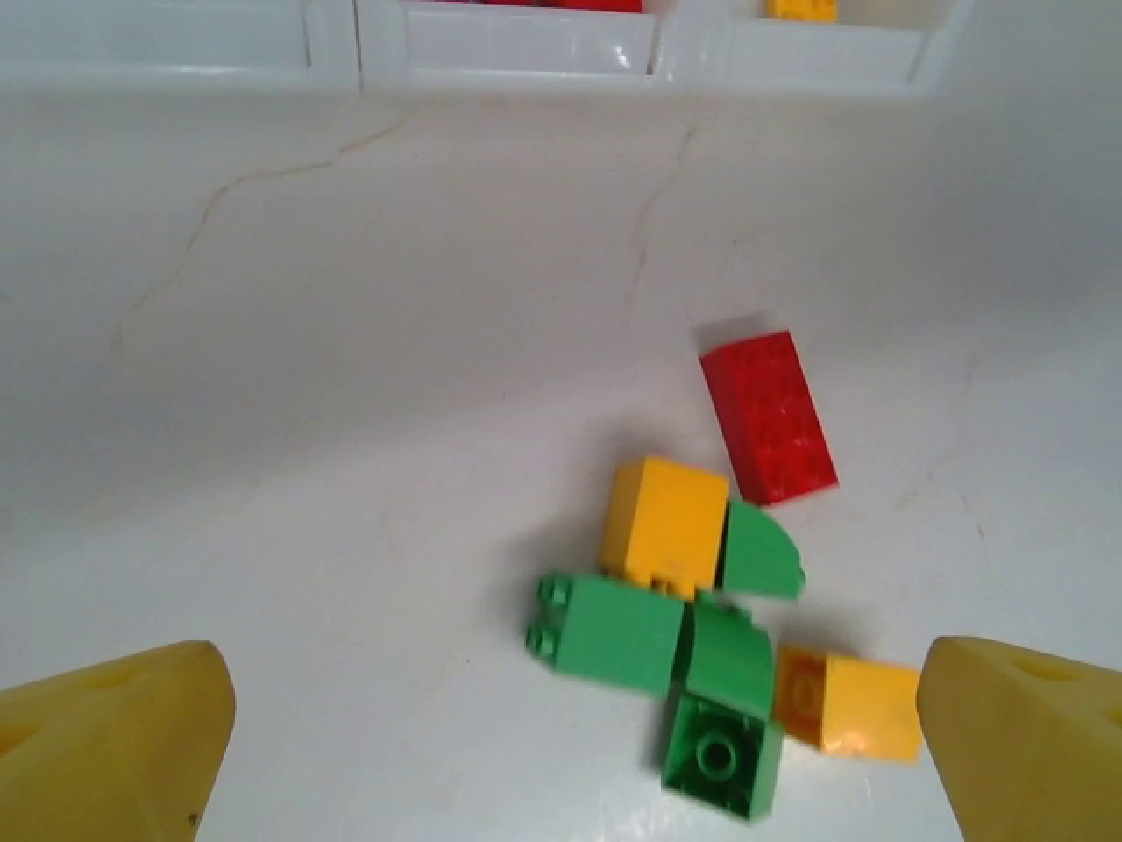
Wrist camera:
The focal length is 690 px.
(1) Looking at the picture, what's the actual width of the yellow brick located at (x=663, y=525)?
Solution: 3.9 cm
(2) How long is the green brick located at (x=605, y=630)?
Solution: 4.4 cm
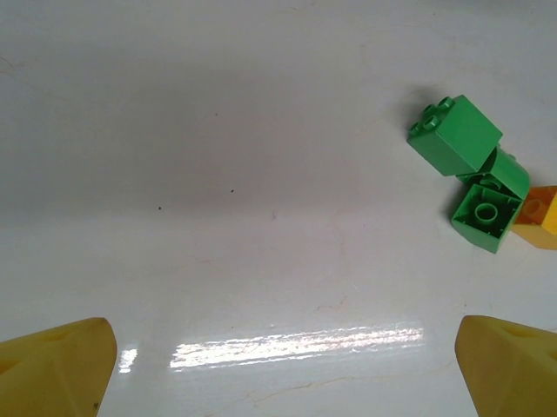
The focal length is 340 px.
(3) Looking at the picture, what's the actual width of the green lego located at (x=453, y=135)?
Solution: 5.1 cm
